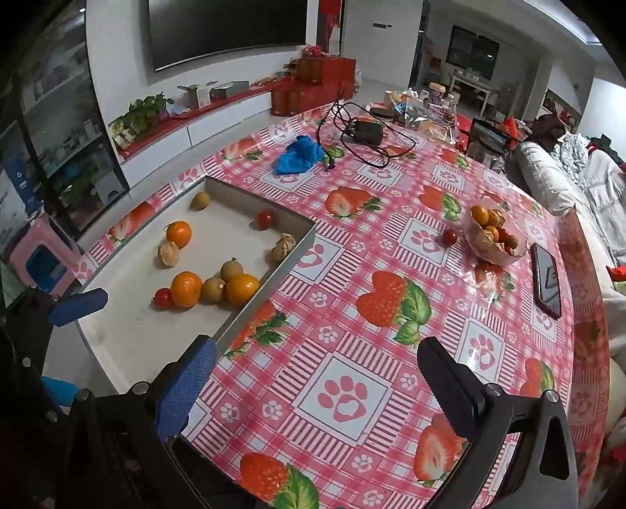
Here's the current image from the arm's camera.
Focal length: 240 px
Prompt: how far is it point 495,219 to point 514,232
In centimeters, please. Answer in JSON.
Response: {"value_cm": 5.0}

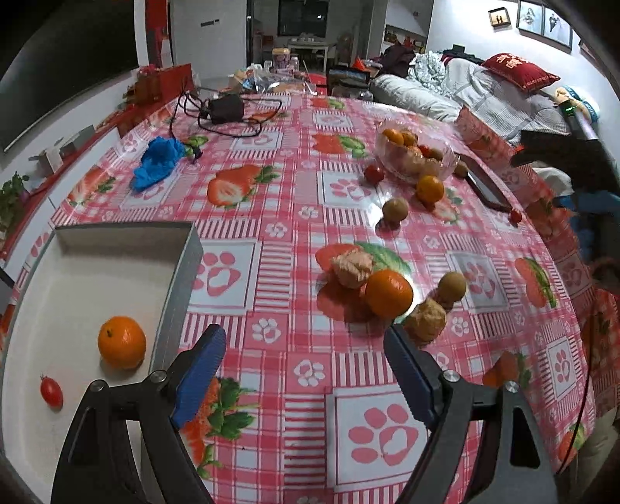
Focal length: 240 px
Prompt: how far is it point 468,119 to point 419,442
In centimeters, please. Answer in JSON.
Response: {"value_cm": 70.3}

